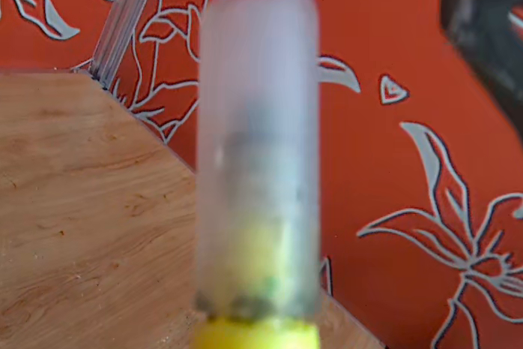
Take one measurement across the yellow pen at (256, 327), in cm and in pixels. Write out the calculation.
True span ≈ 1.2 cm
Opposite edges: (201, 327), (315, 327)
Span in pixels = 315 − 201 = 114 px
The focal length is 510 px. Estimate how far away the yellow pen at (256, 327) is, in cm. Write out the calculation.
Depth = focal length × true span / span in pixels = 510 × 1.2 / 114 = 5.4 cm
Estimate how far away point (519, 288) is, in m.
0.68
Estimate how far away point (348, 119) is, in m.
0.74
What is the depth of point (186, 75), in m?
0.85
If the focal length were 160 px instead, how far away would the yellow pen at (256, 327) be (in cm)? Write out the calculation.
Depth = focal length × true span / span in pixels = 160 × 1.2 / 114 = 1.7 cm
